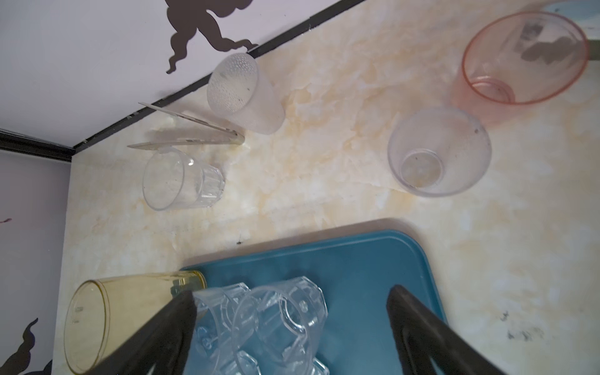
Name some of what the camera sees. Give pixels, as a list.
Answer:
- pink glass [519,58]

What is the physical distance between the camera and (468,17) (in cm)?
25.7

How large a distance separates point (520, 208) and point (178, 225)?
47.9 centimetres

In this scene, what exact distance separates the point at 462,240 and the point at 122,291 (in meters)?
0.377

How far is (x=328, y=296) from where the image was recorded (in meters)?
0.265

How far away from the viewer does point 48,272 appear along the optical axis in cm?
53.9

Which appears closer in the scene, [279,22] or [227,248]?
[227,248]

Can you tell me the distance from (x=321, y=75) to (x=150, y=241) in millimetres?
425

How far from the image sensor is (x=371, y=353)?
23.7cm

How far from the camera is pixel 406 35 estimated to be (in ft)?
0.929

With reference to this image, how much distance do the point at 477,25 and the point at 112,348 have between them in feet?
1.738

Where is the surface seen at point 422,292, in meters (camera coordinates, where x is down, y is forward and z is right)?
(0.113, 0.228, 0.142)

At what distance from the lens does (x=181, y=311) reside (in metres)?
0.087

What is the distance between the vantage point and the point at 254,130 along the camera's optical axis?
31.0cm

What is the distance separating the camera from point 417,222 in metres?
0.243

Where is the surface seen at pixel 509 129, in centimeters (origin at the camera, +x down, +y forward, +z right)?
(-5.2, 22.4, 23.2)

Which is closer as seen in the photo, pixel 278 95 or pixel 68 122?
pixel 278 95

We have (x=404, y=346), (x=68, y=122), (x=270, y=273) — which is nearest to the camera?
(x=404, y=346)
